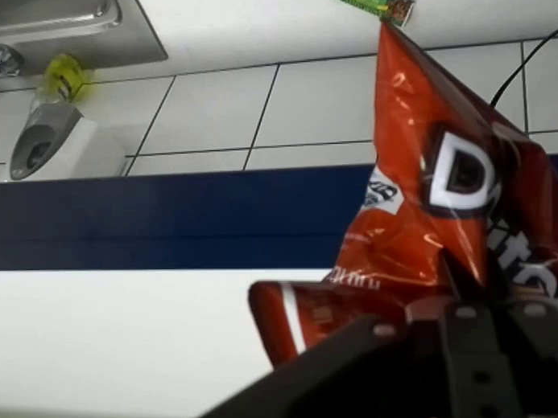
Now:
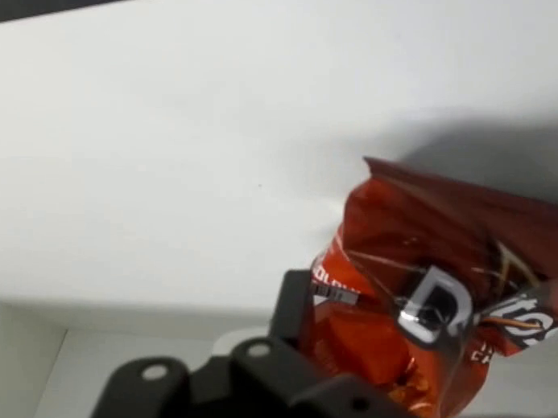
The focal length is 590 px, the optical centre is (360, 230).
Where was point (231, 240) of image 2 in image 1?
[183, 373]
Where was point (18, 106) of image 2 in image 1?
[74, 301]
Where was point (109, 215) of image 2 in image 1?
[106, 356]
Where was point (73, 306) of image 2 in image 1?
[49, 414]
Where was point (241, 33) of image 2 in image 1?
[206, 284]
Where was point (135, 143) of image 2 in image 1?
[137, 321]
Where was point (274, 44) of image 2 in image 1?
[221, 289]
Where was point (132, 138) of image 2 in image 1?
[136, 319]
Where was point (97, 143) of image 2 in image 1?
[114, 320]
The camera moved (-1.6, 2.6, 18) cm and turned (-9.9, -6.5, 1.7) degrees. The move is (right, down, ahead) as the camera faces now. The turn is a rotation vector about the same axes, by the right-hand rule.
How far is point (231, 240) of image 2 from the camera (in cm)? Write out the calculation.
Same point in image 1: (183, 373)
Lens distortion: small
Without the rotation = (183, 373) rotated by (9.9, 6.5, -1.7) degrees = (260, 270)
Parallax in y = 270 - 240 = 30 px
Pixels from centre = 270 - 230 = 40 px
Depth = (focal length * move down - pixels from centre * move ahead) / parallax = (590 * 2.6 - 40 * 18) / 30 = (1534 - 720) / 30 = 814 / 30 = 27.1 cm
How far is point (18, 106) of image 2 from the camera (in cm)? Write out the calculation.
Same point in image 1: (74, 301)
Lens distortion: small
Without the rotation = (74, 301) rotated by (9.9, 6.5, -1.7) degrees = (155, 205)
Parallax in x = 155 - 18 = 137 px
Pixels from centre = 155 - 360 = -205 px
Depth = (focal length * move right - pixels from centre * move ahead) / parallax = (590 * (-1.6) - (-205) * 18) / 137 = (-944 - (-3690)) / 137 = 2746 / 137 = 20.0 cm
